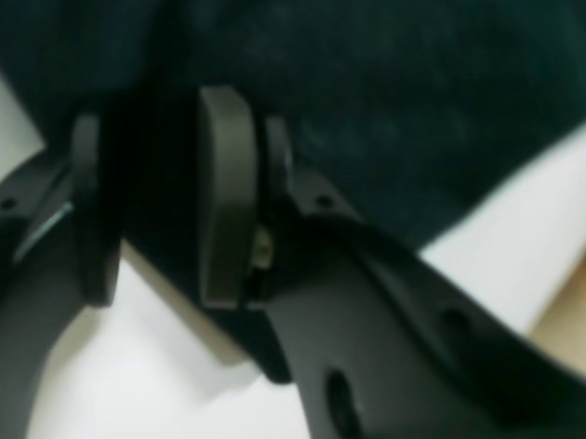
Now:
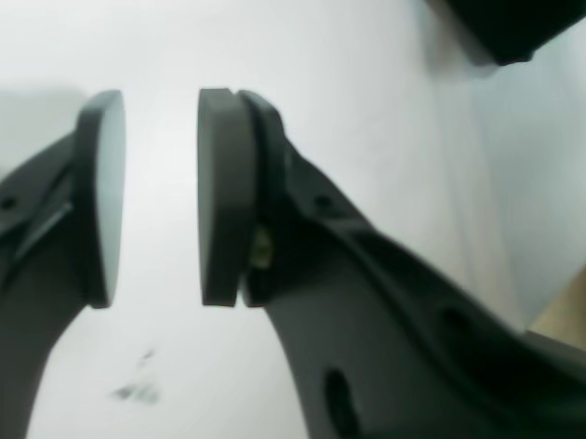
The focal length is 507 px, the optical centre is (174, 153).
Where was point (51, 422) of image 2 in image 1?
out of view
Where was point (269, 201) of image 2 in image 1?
on the gripper
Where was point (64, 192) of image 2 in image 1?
on the gripper
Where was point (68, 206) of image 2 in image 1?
on the gripper
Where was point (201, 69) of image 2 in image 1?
out of view
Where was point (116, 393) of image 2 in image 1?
out of view
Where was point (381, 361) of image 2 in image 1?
on the gripper
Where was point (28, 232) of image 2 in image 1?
on the gripper
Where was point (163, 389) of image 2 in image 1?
out of view
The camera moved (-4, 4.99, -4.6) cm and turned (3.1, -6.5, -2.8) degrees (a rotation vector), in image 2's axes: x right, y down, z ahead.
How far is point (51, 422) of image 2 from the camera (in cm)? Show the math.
Same point in image 1: out of view, so can't triangulate
Estimated depth ≈ 14.0 cm
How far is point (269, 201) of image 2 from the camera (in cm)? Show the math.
Same point in image 1: it moves with the camera, so can't triangulate
Estimated depth ≈ 8.9 cm
